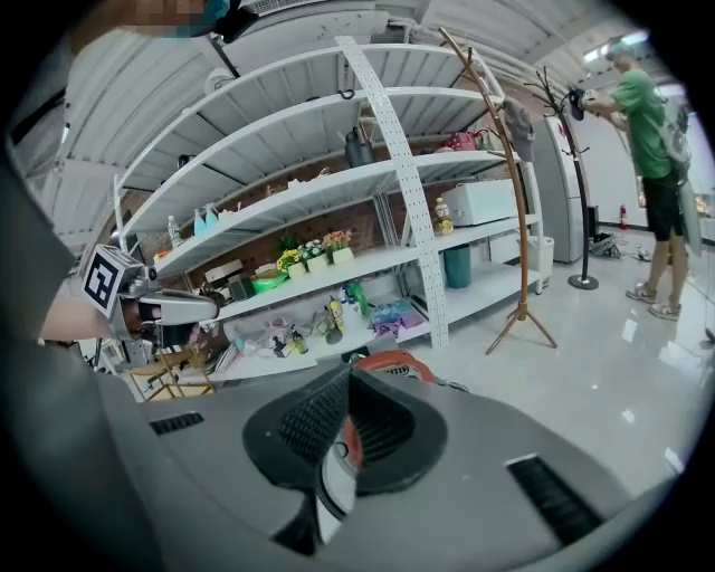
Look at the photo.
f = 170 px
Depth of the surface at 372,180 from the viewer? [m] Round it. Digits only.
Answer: 0.84
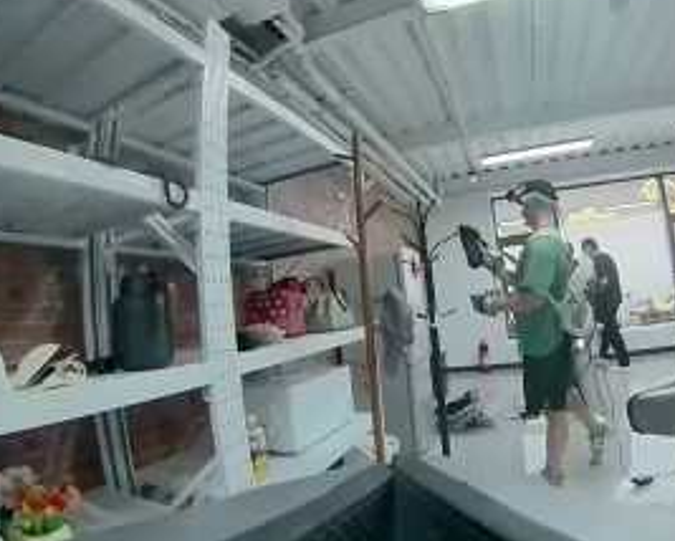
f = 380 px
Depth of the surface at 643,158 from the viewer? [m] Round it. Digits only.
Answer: 4.32
